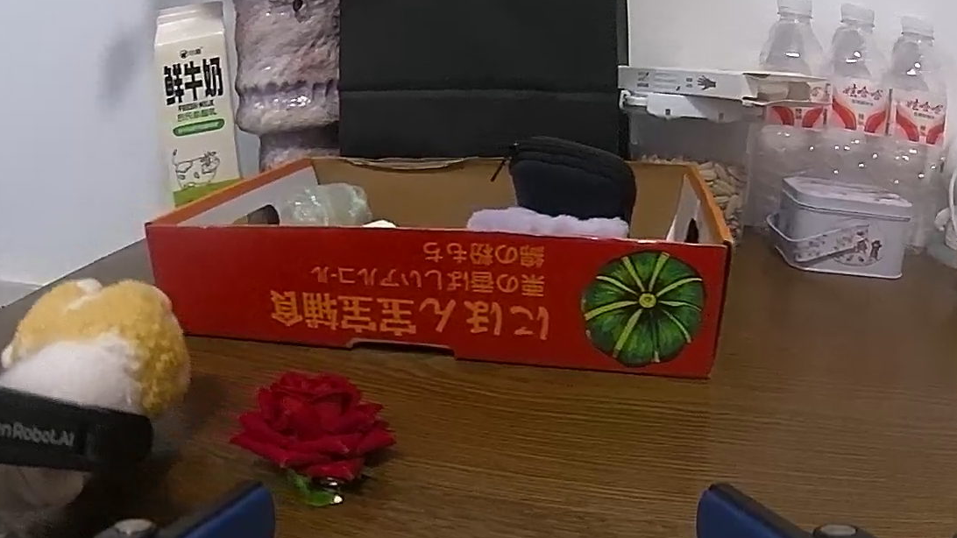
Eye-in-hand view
Trimming a strip off just one side edge, which side, left or right, would you crop to cut out the mottled lilac vase but keep the black pouch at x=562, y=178?
[1] left
[2] right
1
Relative to the fuzzy red yarn flower at x=313, y=423, does the mottled lilac vase belong to the foreground or the background of the shot?
[1] the background
[2] the foreground
1
If a line-scan sensor read this frame column by column starting from the right edge, which would it capture first, the black pouch or the fuzzy red yarn flower at x=313, y=423?
[1] the fuzzy red yarn flower
[2] the black pouch
2
Suppose the black pouch were placed in the mottled lilac vase's spot. Would it appear larger in the camera image than it does now?
[1] no
[2] yes
1
If the mottled lilac vase were knocked straight sideways toward the farther of the photo's left and right edges, which edge would it head for, left or right?
[1] left
[2] right
2
